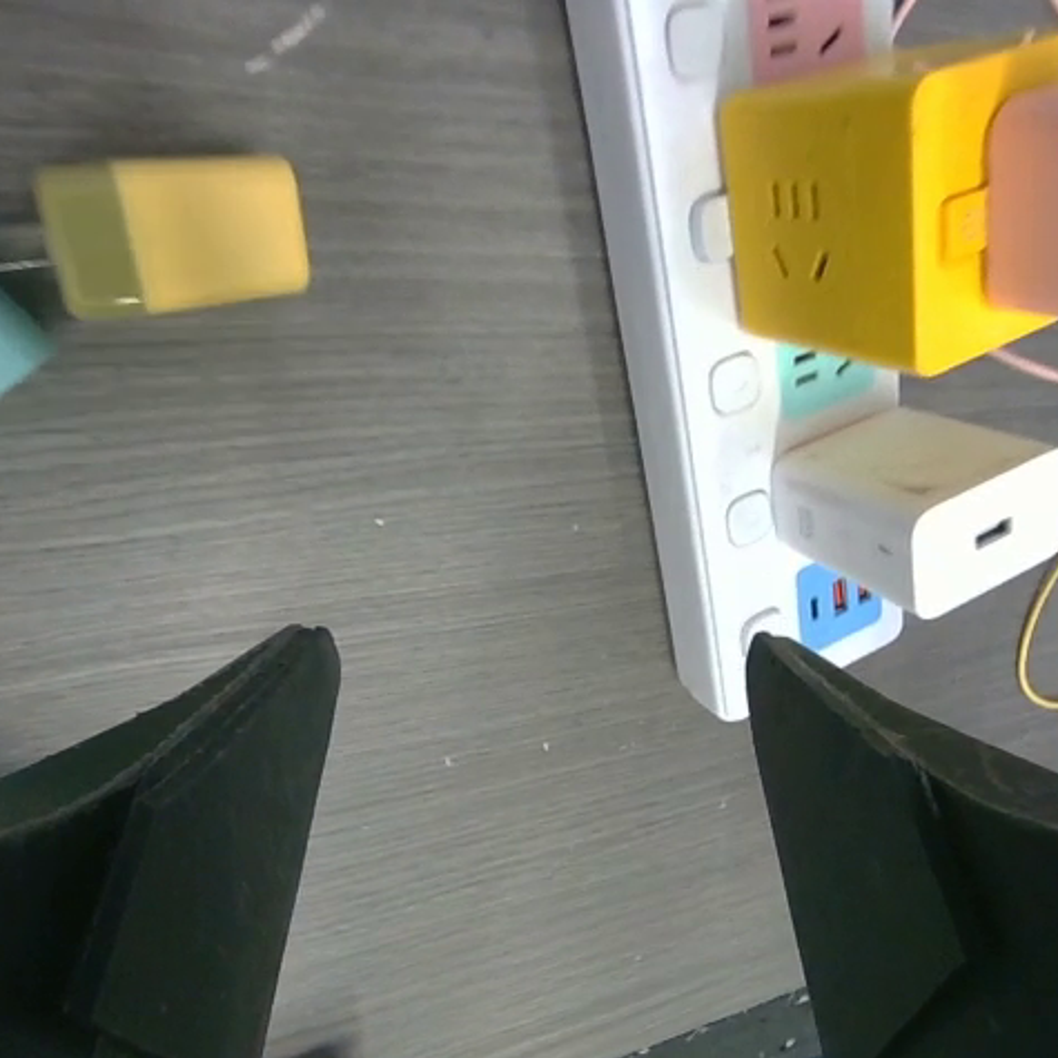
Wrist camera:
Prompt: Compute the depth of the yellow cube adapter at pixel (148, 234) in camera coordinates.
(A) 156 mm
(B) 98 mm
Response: (A) 156 mm

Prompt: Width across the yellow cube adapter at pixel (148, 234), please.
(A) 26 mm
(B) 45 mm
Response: (A) 26 mm

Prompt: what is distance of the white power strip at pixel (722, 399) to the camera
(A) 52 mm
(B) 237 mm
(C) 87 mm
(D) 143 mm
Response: (B) 237 mm

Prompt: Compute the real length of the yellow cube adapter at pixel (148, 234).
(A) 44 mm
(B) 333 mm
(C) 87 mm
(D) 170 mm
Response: (A) 44 mm

